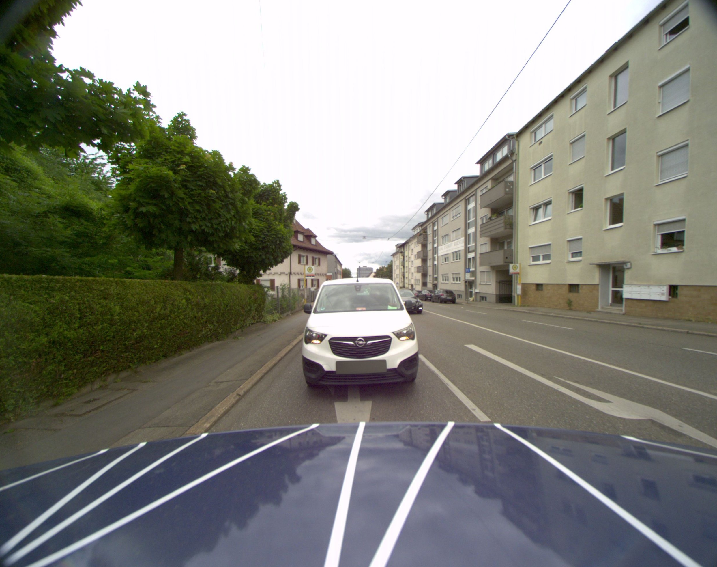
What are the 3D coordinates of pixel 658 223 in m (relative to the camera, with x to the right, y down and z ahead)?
(12.78, -2.56, 11.04)

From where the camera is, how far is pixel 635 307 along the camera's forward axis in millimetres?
11896

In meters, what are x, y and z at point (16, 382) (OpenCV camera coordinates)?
(-3.73, 1.08, 2.90)

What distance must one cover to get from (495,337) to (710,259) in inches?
352

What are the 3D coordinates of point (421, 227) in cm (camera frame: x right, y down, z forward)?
(1279, -1121, 5364)

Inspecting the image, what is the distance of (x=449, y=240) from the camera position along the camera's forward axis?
118 feet

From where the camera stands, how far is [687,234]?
1002 centimetres

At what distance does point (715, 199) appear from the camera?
9.27 m

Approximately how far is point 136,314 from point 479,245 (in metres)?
28.3

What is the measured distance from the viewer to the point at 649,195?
11392mm

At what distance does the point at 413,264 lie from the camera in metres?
58.5

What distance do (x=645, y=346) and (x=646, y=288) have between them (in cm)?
700

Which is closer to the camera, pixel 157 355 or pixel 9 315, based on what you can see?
pixel 9 315

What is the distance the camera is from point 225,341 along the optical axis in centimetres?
780

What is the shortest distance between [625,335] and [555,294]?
352 inches

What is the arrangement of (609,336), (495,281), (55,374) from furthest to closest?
(495,281) → (609,336) → (55,374)

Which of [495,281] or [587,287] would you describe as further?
[495,281]

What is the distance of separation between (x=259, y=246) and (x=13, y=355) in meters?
6.89

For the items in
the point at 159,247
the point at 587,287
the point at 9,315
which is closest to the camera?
the point at 9,315

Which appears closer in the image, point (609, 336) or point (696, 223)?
point (609, 336)

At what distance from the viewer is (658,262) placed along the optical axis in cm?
1099

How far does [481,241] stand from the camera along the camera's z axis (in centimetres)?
2677

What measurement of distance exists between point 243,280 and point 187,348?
193 inches
